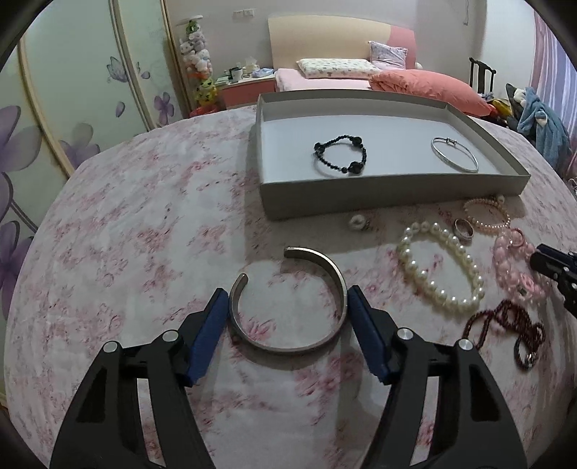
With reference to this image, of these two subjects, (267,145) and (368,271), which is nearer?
(368,271)

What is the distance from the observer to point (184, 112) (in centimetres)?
169.0

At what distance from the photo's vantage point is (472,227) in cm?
13.9

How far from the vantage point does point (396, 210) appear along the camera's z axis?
15.9 centimetres

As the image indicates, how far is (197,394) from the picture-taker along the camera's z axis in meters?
0.09

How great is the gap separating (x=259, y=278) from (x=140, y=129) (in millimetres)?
1457

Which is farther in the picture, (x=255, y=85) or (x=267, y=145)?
(x=255, y=85)

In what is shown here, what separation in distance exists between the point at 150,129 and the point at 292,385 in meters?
1.60

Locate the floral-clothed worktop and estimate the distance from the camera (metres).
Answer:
(144, 234), 0.163 metres

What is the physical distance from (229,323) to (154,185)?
176 mm

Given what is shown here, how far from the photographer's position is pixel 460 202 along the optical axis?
16.0 cm

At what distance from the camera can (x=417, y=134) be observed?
23.5 centimetres

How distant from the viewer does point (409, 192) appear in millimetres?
148

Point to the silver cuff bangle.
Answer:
(289,299)

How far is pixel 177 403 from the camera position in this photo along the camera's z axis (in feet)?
0.14

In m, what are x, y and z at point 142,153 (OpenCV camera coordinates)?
(-0.215, -0.121, 0.264)

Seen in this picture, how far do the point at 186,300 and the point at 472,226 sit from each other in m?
0.23

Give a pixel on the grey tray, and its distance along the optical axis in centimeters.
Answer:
[361,202], 15.2 centimeters

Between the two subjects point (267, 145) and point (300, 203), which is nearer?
point (300, 203)

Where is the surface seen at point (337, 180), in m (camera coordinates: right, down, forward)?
(0.031, -0.033, 0.134)
